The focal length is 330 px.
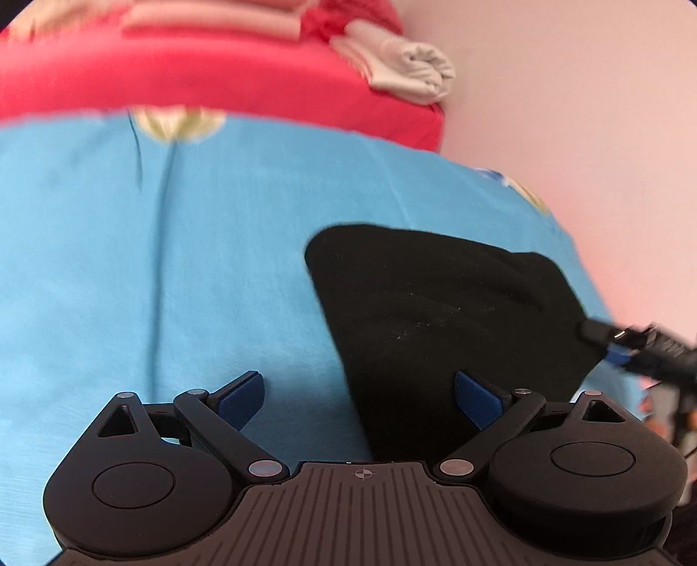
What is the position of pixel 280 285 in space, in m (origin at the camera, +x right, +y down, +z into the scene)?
(-0.052, -0.006, 0.209)

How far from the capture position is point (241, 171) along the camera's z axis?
10.01 inches

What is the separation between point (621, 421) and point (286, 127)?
1.252 feet

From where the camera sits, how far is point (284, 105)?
25.75 inches

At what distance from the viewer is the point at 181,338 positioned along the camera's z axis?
0.161 metres

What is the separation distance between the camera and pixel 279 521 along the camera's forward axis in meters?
0.045

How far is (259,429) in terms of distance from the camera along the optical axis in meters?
0.149

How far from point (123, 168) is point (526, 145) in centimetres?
84.7

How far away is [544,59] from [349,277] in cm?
89.2

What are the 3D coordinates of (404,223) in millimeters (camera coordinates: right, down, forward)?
(43, -71, 312)

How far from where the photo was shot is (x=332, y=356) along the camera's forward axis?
0.634 ft

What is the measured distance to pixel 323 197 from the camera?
0.280 m

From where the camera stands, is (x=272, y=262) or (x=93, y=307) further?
(x=272, y=262)

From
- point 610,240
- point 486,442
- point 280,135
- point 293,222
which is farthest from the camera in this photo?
point 610,240

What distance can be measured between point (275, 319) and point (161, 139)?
8.33 inches

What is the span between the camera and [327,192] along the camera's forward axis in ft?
0.940

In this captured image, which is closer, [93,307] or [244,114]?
[93,307]

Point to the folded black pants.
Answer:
(440,314)
